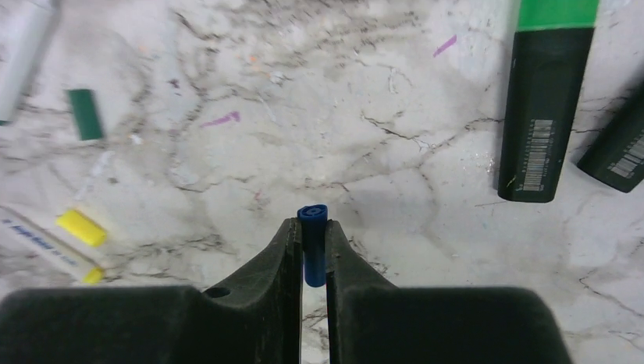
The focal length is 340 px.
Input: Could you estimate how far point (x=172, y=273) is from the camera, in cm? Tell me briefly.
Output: Looking through the camera, point (x=172, y=273) is about 23.6 centimetres away.
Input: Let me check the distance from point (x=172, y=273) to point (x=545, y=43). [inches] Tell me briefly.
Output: As the crow flies, point (x=172, y=273) to point (x=545, y=43) is 9.8 inches.
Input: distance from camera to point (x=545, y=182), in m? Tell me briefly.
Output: In this image, the depth of point (x=545, y=182) is roughly 0.147 metres.
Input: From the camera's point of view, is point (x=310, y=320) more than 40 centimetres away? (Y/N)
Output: N.
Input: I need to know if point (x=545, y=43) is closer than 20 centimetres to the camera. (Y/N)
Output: Y.
